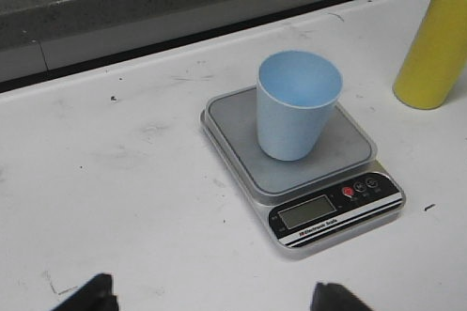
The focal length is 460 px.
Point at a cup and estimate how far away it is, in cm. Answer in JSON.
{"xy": [300, 84], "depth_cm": 44.4}
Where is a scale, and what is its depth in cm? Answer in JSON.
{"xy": [316, 201], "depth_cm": 44.8}
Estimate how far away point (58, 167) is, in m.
0.48
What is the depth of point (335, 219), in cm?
43.8
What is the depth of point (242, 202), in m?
0.47
